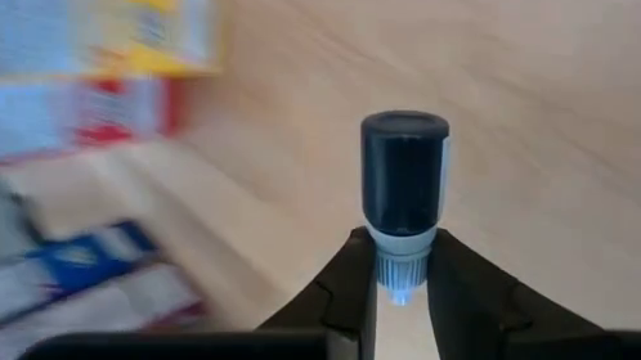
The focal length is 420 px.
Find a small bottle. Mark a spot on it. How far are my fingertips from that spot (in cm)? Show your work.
Where the fingertips would meet: pixel (397, 245), depth ~ 10.9 cm
Small bottle: pixel (404, 135), depth ~ 8.4 cm
Forward = object depth - fingertip depth = 8.4 - 10.9 = -2.5 cm
Right of the fingertips ~ -0.1 cm
Down from the fingertips ~ -2.6 cm
Distance = sqrt(forward**2 + right**2 + down**2) = sqrt((-2.5)**2 + (-0.1)**2 + (-2.6)**2) = 3.6 cm
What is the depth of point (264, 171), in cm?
21.9
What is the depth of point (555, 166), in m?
0.135
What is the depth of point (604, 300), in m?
0.137
